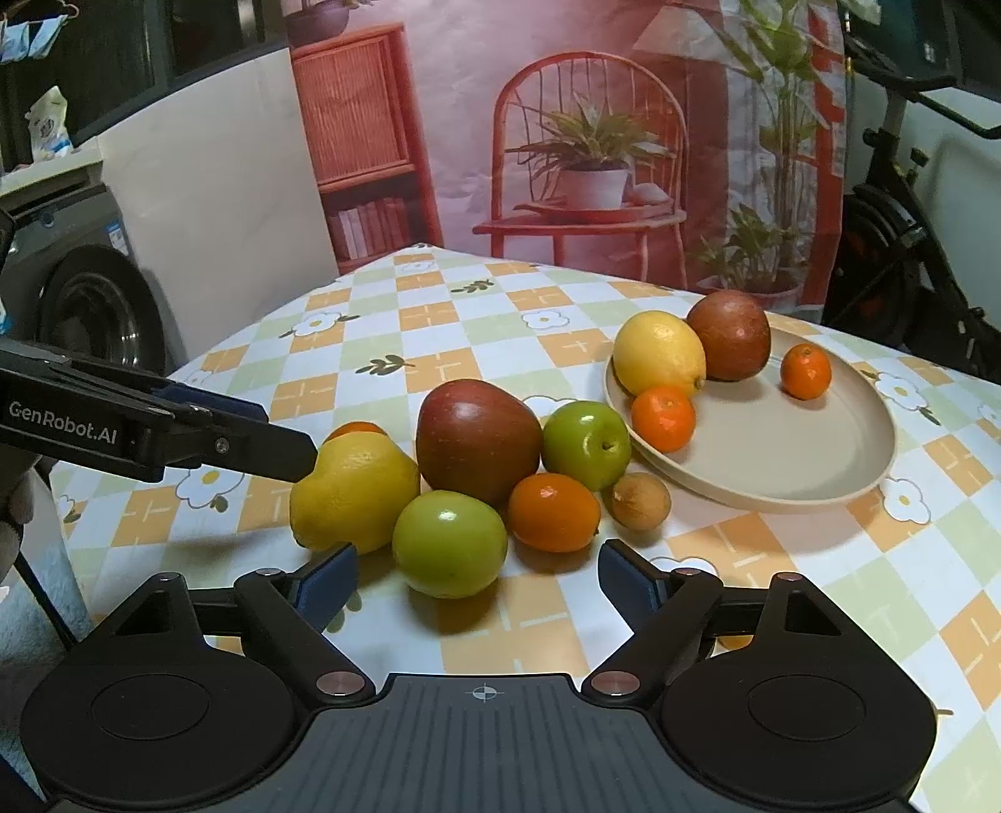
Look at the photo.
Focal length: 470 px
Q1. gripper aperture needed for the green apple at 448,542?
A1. Around 5 centimeters

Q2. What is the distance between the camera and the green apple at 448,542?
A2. Around 17 centimeters

